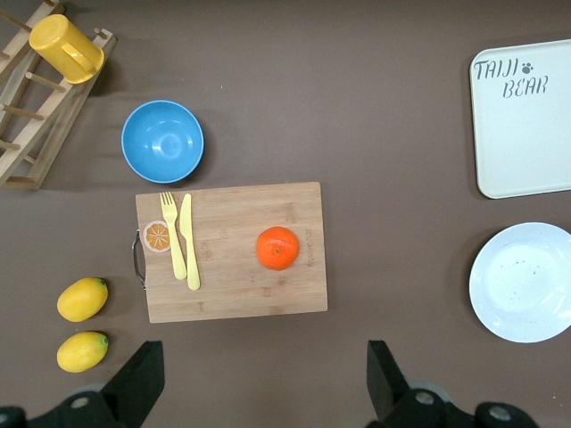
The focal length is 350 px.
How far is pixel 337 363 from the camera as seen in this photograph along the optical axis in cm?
65.6

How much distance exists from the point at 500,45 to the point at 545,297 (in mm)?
472

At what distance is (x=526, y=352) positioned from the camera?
2.173 ft

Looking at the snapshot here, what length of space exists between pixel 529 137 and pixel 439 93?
18.6 centimetres

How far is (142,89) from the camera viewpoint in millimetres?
610

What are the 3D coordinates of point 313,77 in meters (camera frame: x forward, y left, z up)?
(0.613, -0.045, 0.250)

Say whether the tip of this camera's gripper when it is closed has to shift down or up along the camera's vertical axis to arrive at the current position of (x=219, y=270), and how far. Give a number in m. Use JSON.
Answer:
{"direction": "down", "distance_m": 0.033}

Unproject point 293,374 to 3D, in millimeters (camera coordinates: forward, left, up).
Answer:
(657, -9, -300)

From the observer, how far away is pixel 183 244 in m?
0.616

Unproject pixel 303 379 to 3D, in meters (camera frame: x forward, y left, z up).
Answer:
(0.658, -0.029, -0.309)

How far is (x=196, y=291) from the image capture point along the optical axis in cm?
62.7

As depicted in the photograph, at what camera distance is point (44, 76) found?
0.608 metres

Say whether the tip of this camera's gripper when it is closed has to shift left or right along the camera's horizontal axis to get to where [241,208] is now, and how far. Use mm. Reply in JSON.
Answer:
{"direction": "left", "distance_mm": 73}

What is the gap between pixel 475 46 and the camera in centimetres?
61.3

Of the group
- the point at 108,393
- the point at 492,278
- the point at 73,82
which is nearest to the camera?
the point at 108,393

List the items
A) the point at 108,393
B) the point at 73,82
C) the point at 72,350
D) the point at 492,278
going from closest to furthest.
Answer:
the point at 108,393 → the point at 73,82 → the point at 72,350 → the point at 492,278

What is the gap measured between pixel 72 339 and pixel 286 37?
0.654m

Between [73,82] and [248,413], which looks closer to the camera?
[73,82]

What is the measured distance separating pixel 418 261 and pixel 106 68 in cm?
66.4

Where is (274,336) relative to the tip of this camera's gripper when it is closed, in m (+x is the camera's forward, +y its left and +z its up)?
(0.486, 0.016, -0.162)

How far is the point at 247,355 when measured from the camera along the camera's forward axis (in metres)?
0.653

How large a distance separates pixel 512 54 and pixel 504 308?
46.5cm

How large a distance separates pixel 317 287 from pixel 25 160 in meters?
0.573

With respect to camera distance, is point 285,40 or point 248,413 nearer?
point 285,40

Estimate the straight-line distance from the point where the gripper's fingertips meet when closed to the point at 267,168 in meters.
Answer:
0.486

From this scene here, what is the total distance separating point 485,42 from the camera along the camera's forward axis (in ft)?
2.010
